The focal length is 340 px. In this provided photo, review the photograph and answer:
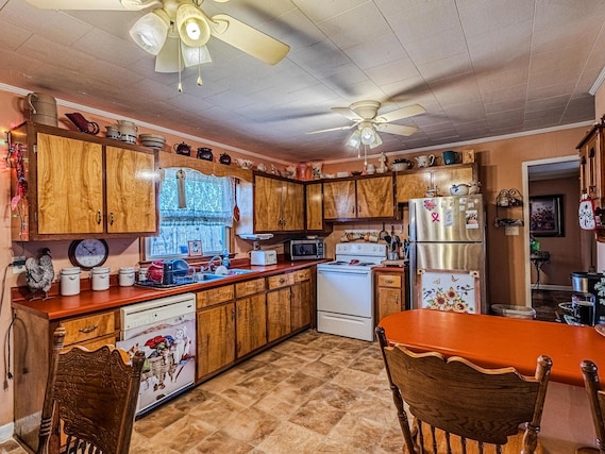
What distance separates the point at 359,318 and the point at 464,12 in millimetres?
3274

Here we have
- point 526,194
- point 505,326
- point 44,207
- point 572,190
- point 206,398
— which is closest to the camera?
point 505,326

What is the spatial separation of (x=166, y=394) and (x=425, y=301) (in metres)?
2.79

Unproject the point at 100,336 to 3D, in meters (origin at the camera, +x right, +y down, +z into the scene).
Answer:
(-1.36, 0.74, 2.24)

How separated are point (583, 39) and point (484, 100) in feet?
3.06

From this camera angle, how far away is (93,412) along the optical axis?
3.79ft

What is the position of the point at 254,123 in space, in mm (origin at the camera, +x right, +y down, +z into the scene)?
(-489, -1050, 3411)

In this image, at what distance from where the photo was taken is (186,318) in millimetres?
2787

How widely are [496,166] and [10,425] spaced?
5268mm

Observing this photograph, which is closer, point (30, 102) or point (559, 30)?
point (559, 30)

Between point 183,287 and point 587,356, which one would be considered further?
point 183,287

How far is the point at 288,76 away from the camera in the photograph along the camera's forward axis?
2.36 meters

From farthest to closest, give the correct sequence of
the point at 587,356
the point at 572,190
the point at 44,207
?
1. the point at 572,190
2. the point at 44,207
3. the point at 587,356

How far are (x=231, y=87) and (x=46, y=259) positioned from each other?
1.84 meters

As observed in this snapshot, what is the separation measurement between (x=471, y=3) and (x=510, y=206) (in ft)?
10.0

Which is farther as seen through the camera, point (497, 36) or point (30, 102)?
point (30, 102)

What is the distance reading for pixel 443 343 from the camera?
1.48 m

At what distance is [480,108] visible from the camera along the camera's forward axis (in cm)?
315

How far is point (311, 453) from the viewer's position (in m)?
2.08

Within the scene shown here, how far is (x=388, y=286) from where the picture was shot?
414 cm

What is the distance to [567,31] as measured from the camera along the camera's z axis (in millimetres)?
1923

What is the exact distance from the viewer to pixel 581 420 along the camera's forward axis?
1.41 metres

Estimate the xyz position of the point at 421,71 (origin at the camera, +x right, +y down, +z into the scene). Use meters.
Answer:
(0.84, -1.09, 2.38)
